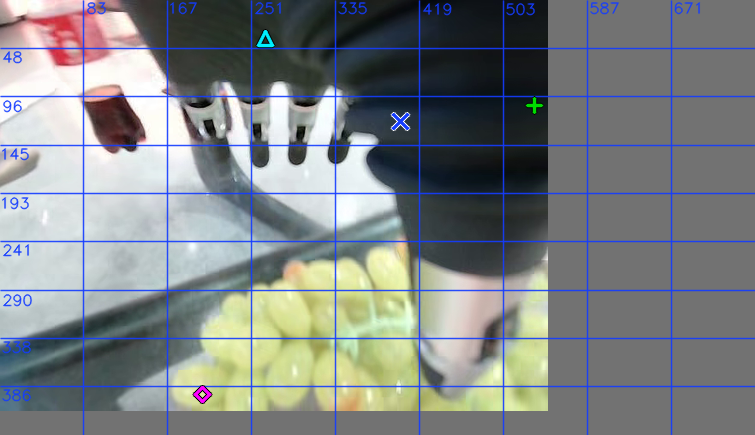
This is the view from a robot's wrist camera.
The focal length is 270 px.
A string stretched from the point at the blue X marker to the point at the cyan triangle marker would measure 0.04 metres.
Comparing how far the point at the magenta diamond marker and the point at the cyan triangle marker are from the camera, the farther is the point at the magenta diamond marker.
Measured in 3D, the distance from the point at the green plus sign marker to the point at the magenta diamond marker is 0.14 metres.
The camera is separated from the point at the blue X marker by 0.05 metres.
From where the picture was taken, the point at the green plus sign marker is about 0.04 metres away.
